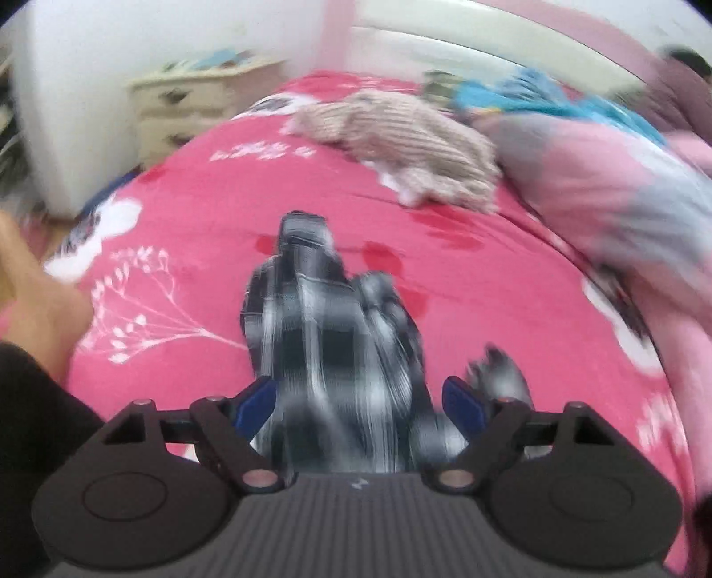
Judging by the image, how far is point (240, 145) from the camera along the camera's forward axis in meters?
0.544

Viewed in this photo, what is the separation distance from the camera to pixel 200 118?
0.960 m

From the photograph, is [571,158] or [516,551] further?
[571,158]

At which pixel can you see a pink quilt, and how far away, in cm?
(614, 186), 32.2 cm

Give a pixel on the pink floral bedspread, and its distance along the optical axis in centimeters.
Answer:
(187, 230), 38.3 centimeters

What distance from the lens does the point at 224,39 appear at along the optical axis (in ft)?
3.409

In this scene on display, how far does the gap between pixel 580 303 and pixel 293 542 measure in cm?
45.7

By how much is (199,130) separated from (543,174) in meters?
1.114

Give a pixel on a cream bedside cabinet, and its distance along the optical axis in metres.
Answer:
(192,111), 0.943 metres

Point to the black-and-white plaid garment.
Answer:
(320, 338)

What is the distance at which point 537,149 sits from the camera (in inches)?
16.94

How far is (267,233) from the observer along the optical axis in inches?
15.59

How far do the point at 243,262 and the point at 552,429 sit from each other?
34.7 cm

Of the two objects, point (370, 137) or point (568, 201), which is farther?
point (370, 137)

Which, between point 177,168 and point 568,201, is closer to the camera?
point 568,201

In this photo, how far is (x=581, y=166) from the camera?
1.184ft

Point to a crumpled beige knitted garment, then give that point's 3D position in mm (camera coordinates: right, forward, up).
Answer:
[410, 146], at (75, 462, 234)

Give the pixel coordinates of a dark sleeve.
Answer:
(30, 400)

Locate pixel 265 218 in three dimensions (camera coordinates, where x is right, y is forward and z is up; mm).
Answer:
(-123, 413, 109)

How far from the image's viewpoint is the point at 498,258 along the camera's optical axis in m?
0.414

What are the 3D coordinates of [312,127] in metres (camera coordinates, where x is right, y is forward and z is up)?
(-0.091, 0.568, 0.331)

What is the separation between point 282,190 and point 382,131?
0.590ft

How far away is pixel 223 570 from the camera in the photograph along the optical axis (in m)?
0.035
